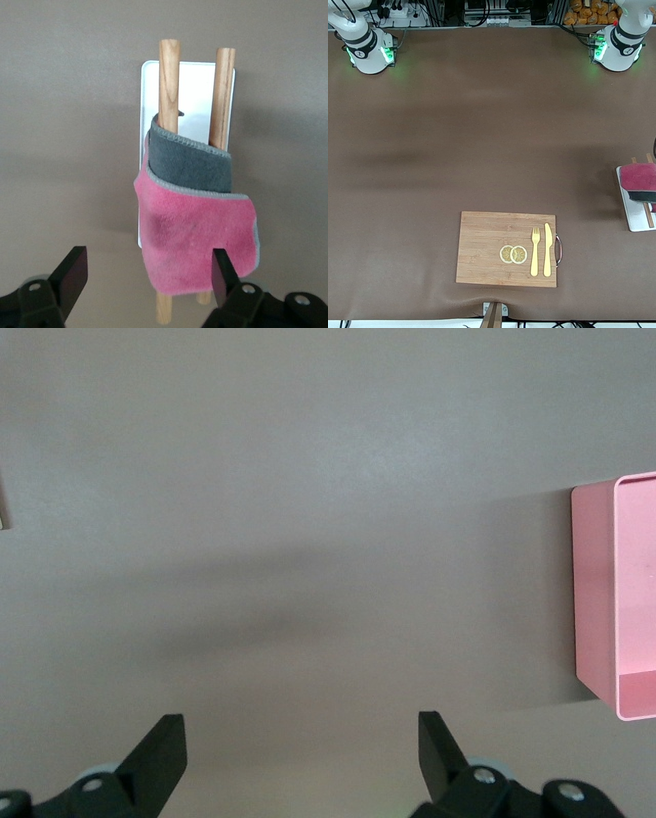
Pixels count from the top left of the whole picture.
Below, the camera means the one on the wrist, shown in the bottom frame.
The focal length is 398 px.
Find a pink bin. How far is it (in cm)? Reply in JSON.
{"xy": [628, 636], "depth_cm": 60.1}
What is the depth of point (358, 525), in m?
0.57
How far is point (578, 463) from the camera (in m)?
0.56
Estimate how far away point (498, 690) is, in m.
0.62
